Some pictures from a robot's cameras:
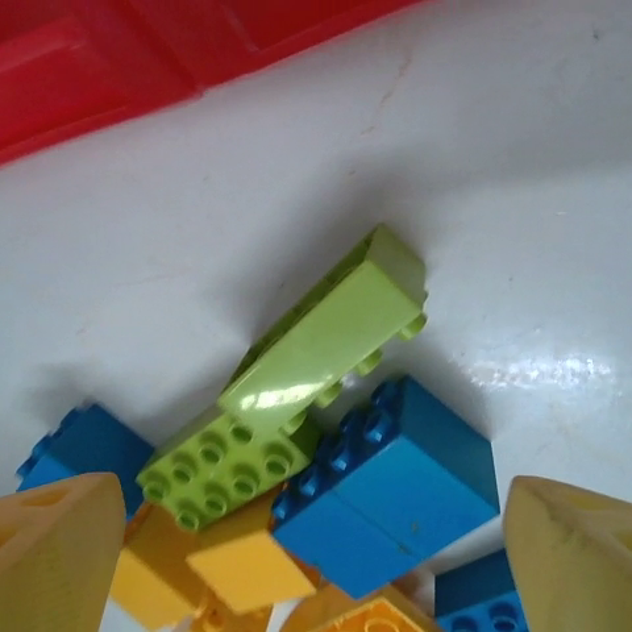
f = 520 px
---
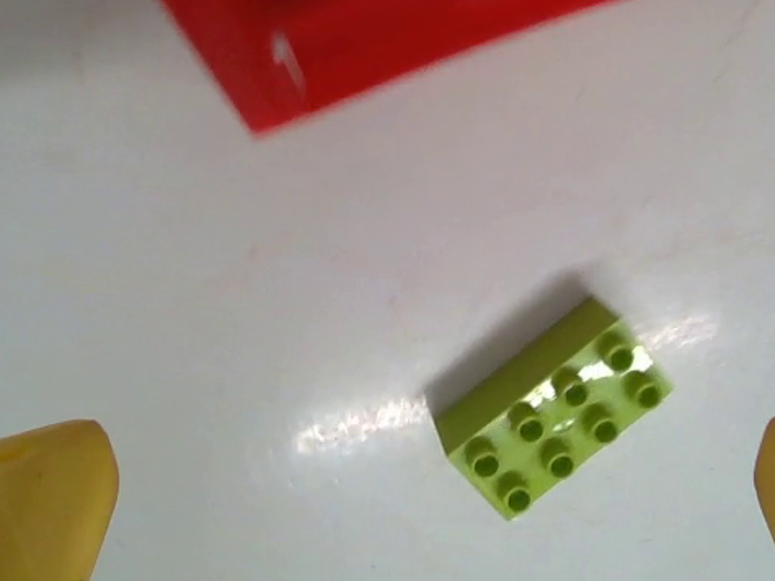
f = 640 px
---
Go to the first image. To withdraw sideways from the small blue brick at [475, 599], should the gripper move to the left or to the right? Left
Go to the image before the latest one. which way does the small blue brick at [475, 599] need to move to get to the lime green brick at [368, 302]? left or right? Left
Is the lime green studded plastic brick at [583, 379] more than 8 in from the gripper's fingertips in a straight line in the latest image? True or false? False
